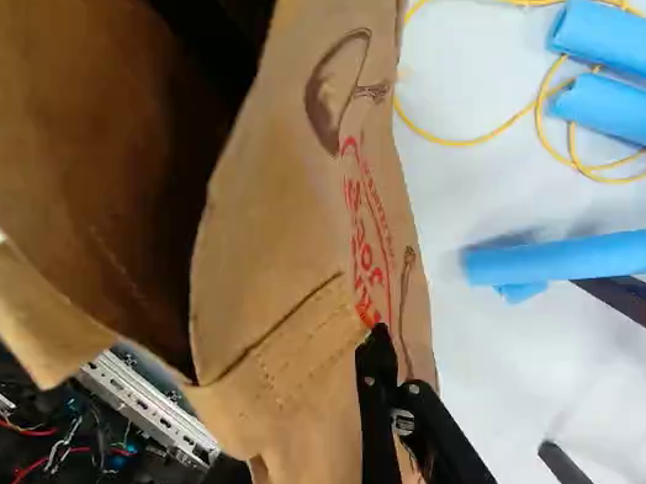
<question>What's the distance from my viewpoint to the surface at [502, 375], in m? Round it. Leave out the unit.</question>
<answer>0.51</answer>
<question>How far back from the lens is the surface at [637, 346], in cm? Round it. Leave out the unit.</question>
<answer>49</answer>
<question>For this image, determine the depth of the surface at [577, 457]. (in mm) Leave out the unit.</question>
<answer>566</answer>
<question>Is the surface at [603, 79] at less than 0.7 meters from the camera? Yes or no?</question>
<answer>yes</answer>
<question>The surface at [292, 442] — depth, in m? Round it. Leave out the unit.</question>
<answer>0.08</answer>
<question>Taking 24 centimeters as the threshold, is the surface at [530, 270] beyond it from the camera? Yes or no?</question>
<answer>yes</answer>
